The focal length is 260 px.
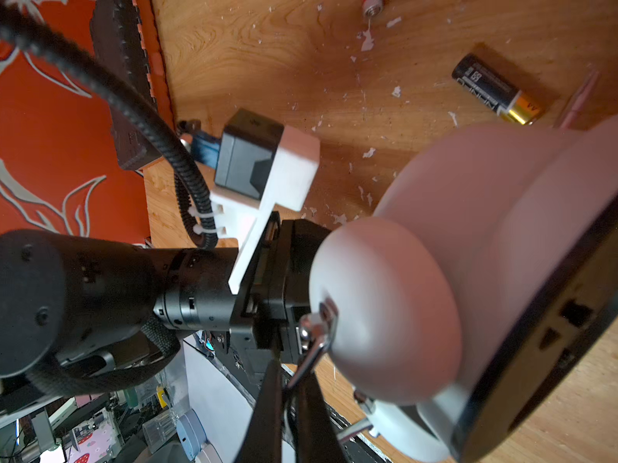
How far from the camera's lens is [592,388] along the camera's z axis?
0.159 metres

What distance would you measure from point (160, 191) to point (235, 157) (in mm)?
486

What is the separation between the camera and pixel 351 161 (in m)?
0.225

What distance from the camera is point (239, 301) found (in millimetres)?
139

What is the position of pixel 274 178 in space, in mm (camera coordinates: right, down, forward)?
(-17, -25, 127)

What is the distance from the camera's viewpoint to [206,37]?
319 millimetres

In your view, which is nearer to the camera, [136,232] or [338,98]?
[338,98]

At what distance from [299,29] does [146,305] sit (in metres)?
0.244

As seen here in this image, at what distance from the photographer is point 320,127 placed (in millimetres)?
238

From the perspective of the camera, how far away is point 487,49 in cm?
15.5

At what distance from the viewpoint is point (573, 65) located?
0.450 ft

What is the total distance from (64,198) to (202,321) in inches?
23.67

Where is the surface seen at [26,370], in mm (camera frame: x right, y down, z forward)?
(-127, 58, 109)

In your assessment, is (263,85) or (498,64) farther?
(263,85)

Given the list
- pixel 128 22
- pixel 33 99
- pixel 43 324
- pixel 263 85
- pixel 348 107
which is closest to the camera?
pixel 43 324

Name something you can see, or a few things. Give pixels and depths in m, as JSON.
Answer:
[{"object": "battery", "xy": [498, 94], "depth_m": 0.147}]

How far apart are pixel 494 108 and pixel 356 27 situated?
11.7 cm

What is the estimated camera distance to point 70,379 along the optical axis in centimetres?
12.4
